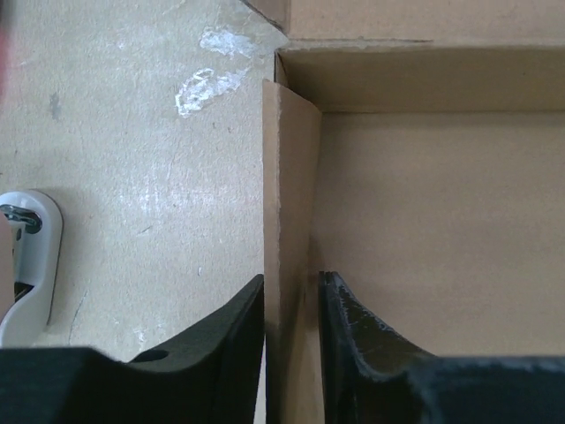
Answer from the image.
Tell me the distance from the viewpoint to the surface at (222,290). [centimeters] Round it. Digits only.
17
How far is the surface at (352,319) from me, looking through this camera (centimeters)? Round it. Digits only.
10
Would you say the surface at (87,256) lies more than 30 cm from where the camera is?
No.
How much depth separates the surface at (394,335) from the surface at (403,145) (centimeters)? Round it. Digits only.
7
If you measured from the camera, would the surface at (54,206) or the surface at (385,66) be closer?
surface at (385,66)
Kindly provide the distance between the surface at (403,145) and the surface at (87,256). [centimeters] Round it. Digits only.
15
